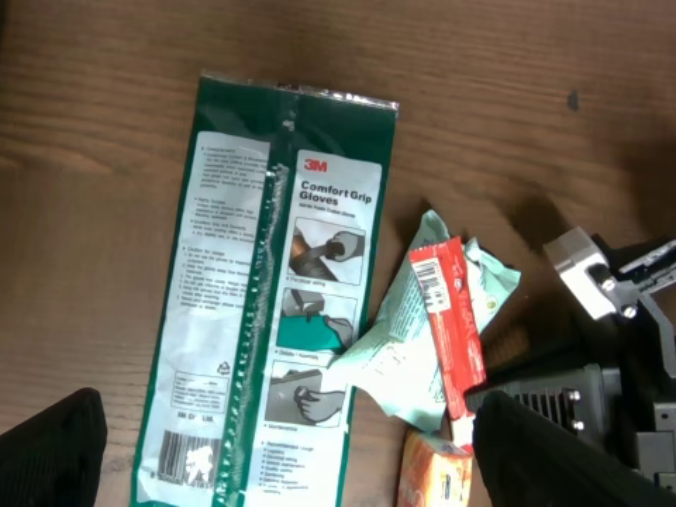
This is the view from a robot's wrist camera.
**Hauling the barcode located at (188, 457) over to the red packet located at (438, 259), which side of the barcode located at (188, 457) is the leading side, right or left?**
right

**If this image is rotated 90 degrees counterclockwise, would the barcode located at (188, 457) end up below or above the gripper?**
below

